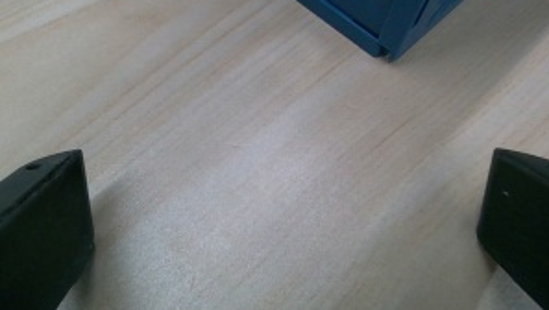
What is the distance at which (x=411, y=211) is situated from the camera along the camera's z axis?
0.104 metres

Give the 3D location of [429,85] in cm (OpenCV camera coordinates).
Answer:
(4.5, -2.0, 12.0)

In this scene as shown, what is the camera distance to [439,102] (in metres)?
0.118

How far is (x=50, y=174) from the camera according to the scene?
7.0 cm

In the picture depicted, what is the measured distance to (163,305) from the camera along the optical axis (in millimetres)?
90

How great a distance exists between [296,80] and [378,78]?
0.079 feet

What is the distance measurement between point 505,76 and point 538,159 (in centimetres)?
5.5

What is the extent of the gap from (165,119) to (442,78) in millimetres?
82

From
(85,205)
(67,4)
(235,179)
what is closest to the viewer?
(85,205)

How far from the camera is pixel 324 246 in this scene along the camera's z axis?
9.9cm

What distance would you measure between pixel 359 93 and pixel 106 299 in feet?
0.280

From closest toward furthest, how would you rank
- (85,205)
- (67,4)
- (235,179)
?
(85,205) → (235,179) → (67,4)

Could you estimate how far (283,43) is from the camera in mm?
123

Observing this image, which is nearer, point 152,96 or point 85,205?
point 85,205

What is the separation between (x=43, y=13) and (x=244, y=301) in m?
0.108

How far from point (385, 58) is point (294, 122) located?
3.6cm

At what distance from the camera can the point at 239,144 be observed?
0.108 m

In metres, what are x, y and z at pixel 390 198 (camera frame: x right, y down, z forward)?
(0.029, 0.011, 0.105)

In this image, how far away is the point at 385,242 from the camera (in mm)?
100

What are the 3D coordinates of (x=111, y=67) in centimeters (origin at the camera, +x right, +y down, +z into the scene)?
(-4.9, -2.6, 11.5)

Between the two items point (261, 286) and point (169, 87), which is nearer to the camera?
point (261, 286)

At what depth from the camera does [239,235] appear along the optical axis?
0.098 m

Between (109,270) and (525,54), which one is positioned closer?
(109,270)
